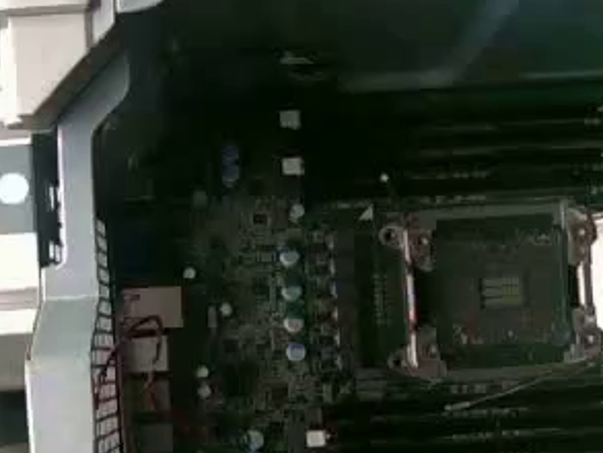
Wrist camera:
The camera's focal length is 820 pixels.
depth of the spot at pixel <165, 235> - 14.1 inches
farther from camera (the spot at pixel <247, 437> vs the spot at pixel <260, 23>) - the spot at pixel <247, 437>
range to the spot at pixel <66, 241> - 8.7 inches
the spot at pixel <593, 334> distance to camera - 13.9 inches
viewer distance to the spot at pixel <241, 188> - 14.3 inches
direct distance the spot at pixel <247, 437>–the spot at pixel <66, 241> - 6.1 inches
